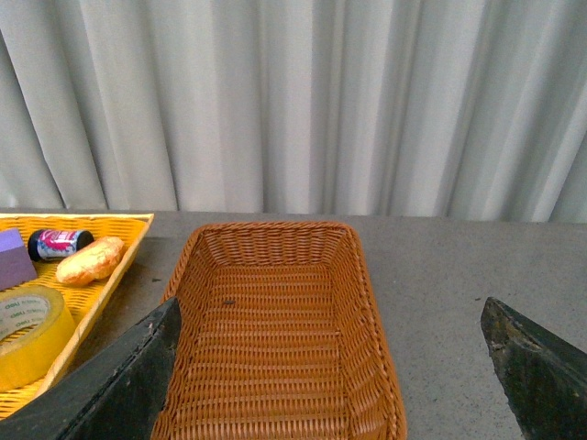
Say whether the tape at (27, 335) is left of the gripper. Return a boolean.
true
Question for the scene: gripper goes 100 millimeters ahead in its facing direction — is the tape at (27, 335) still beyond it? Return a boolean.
true
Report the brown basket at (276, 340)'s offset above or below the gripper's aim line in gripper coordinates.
It's 266 millimeters down.
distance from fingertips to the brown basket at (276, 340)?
Close to 352 millimeters.
